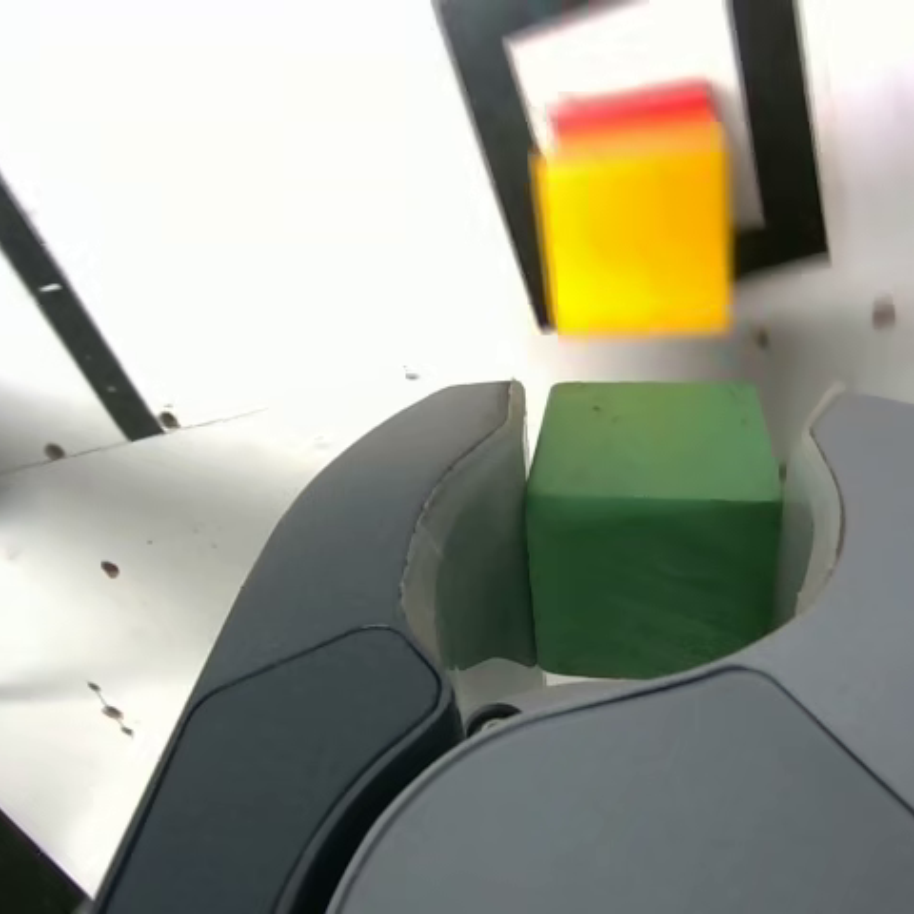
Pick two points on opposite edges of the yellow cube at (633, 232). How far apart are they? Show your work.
Real size ≈ 4.1 cm
Endpoints: (541, 239), (729, 226)
Size in the image = √((729 - 541)² + (239 - 226)²) = 188 px
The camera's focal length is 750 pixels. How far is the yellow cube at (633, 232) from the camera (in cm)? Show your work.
Distance = focal length · real size / size in the image = 750 · 4.1 / 188 = 16.4 cm
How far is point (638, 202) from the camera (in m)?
0.158
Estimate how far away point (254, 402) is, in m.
0.298
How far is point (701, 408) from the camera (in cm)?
13.1
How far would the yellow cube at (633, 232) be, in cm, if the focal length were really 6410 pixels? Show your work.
Distance = focal length · real size / size in the image = 6410 · 4.1 / 188 = 139.8 cm
